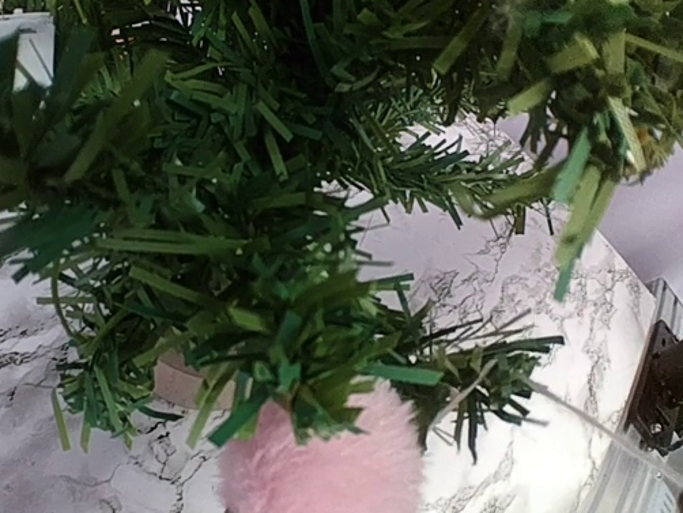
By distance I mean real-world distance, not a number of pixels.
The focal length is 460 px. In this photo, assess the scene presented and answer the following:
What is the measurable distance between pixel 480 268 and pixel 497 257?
0.030 meters

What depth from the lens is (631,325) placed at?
0.464 meters

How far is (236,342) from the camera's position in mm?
63

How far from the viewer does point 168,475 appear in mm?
204

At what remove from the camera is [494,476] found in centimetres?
27.9

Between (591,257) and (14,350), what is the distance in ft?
1.872

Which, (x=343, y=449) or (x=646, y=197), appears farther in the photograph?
(x=646, y=197)

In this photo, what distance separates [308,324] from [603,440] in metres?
0.397

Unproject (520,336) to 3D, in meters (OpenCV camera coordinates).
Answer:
(0.153, 0.069, 0.370)

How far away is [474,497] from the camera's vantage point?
0.866 ft

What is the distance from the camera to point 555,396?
1.137 feet

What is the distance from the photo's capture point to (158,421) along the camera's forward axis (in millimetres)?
218

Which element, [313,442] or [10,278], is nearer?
[313,442]

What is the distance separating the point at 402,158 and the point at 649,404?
0.425 meters

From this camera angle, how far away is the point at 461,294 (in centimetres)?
36.9

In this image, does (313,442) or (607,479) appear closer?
(313,442)

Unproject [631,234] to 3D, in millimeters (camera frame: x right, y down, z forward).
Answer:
(416, -29, 569)

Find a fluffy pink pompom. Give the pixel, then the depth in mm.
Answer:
(325, 485), 63 mm
